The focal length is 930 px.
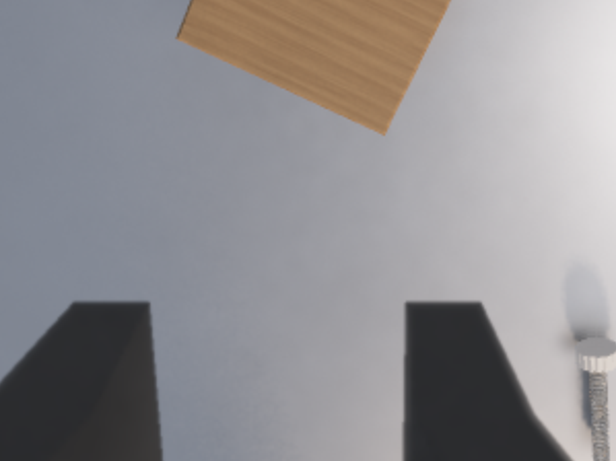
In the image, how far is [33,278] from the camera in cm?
27.1

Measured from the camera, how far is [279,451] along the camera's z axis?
284 mm

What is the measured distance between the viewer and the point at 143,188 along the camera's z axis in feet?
0.843

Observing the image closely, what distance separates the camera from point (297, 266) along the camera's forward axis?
26.1 cm

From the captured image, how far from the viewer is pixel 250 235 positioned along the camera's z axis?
259 mm

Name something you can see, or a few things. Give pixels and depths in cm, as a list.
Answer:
- bolt (598, 363): 24.9 cm

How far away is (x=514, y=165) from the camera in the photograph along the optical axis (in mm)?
244
